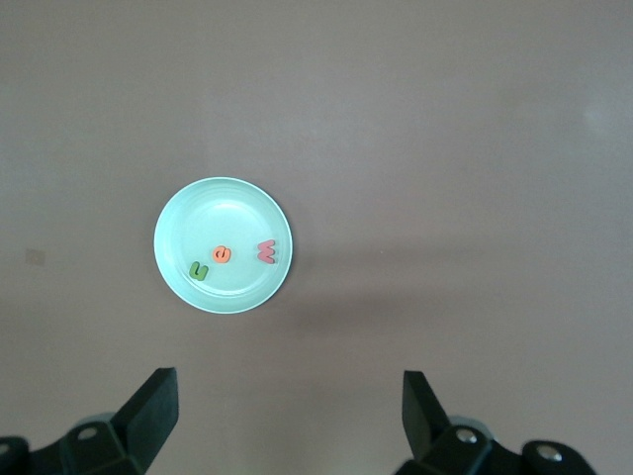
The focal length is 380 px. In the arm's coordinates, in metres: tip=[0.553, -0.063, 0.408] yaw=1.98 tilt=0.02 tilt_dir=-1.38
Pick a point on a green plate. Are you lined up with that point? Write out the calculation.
Green plate: pixel (224, 213)
Spot straight below the gripper: (315, 248)
Gap right in the picture ≈ -0.133 m
Gap up in the picture ≈ 0.055 m
Picture right, in the arm's axes = (cos(yaw), sin(yaw)) = (cos(1.98), sin(1.98)) = (-0.398, 0.917)
Picture up, in the arm's axes = (-sin(yaw), cos(yaw)) = (-0.917, -0.398)
Move = gap right × picture right + gap up × picture up = -0.133 × (-0.398, 0.917) + 0.055 × (-0.917, -0.398) = (0.002, -0.144) m
Target = tip + move = (0.553, -0.063) + (0.002, -0.144) = (0.555, -0.207) m
Length of the move = √(0.002² + (-0.144)²) = 0.144 m
Lined up (within 0.02 m)? 0.144 ≥ 0.02, so no
